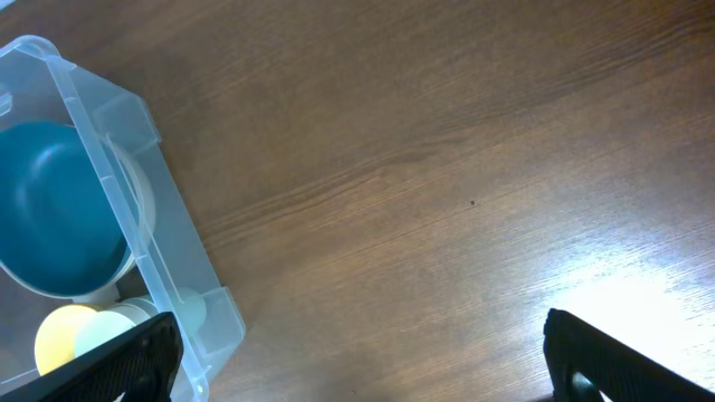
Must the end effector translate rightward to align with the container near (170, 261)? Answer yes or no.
no
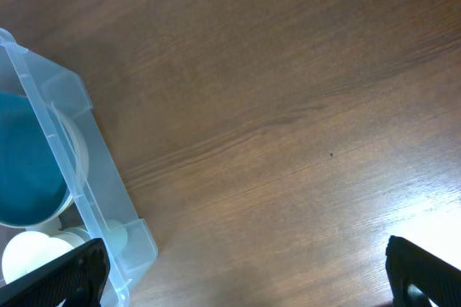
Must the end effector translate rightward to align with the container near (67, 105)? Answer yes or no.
no
